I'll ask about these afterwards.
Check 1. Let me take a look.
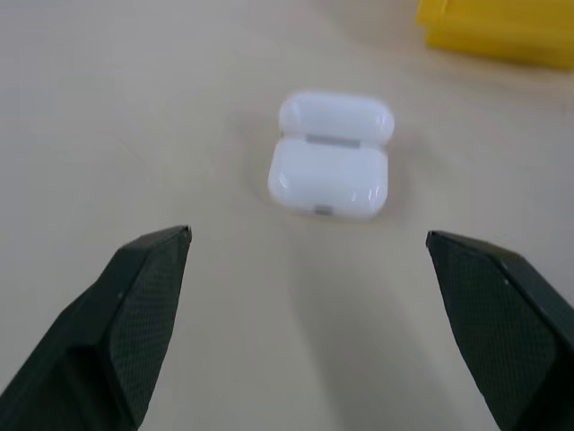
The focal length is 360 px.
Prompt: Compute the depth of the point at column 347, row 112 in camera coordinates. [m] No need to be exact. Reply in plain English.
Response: It's roughly 0.17 m from the lens.

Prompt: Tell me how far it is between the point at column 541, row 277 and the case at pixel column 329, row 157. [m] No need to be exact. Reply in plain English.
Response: My estimate is 0.11 m.

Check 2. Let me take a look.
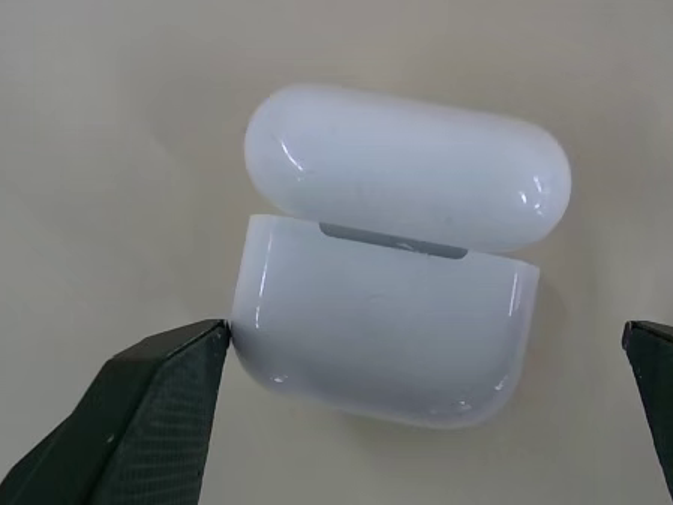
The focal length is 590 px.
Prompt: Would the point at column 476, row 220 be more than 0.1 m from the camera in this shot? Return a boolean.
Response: False

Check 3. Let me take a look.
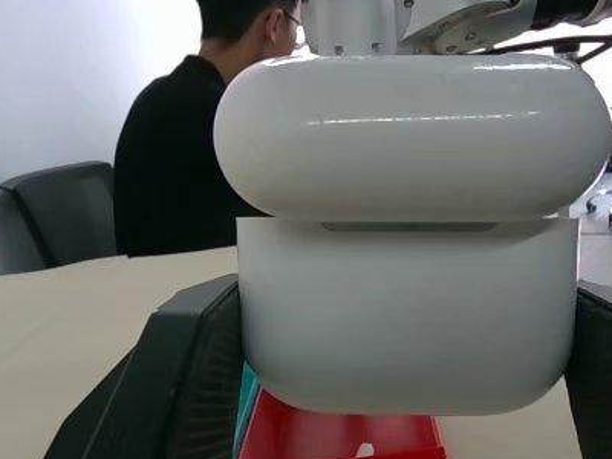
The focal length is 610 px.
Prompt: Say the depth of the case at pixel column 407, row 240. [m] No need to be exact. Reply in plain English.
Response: I'd estimate 0.09 m.

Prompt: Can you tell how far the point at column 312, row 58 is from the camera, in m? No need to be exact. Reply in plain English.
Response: I'd estimate 0.09 m.

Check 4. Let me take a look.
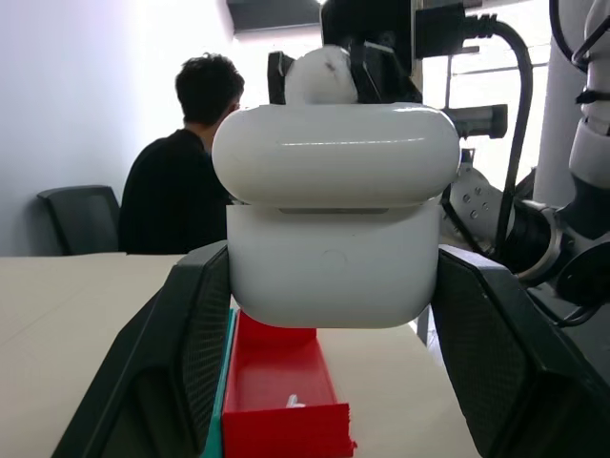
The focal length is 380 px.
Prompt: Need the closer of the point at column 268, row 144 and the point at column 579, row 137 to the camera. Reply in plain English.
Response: The point at column 268, row 144.

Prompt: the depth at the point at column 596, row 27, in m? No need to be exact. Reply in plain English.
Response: It's 0.25 m away.

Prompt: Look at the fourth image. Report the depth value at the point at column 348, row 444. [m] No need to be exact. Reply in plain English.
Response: Its depth is about 0.22 m.

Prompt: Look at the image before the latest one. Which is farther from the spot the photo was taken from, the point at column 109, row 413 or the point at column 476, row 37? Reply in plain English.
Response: The point at column 476, row 37 is more distant.

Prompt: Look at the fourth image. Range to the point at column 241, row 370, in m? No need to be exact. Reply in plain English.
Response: The point at column 241, row 370 sits about 0.33 m away.

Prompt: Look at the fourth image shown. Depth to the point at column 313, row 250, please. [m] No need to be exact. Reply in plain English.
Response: Looks like 0.08 m.

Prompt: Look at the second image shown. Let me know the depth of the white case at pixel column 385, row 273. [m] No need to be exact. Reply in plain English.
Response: That's 0.09 m.

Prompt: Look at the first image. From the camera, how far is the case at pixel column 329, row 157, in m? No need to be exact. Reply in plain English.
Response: Roughly 0.17 m.

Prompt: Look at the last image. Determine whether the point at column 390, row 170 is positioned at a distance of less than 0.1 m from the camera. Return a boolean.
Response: True

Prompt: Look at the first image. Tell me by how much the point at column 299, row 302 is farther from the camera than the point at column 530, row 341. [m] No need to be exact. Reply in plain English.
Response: The point at column 299, row 302 is farther by 0.07 m.

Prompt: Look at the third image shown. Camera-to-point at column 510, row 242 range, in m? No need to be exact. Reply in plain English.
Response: Its depth is about 0.08 m.

